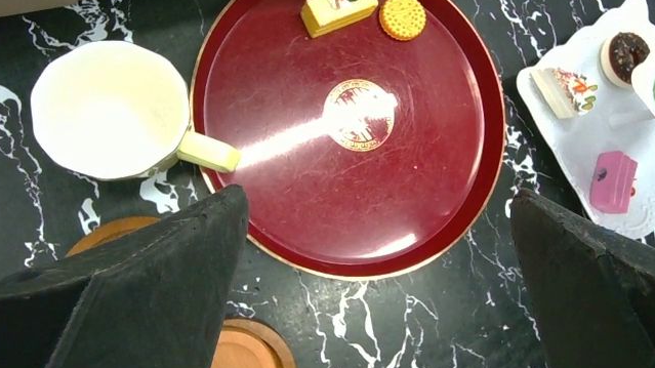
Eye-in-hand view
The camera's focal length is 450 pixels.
**To move the view from the pink cake near column 614, row 181 over to the orange biscuit, should the frame pan left or right?**
Left.

**Approaching the orange biscuit to sweep it apart from the pink cake near column 614, row 181: come at it from the left or right, in camera terms?**
Right.

**In a re-render with exponential distance fog, which would show stronger contrast, the orange biscuit or the yellow mug?**
The yellow mug.

**Does the yellow mug fail to be farther from the camera than the pink cake near column 614, row 181?**
Yes.

**To widen the gap between the yellow mug and the yellow cake near column 339, row 5 by nudging only the yellow cake near column 339, row 5, which side of the yellow cake near column 339, row 5 do you touch, right or left, in the camera's view?**
Left.

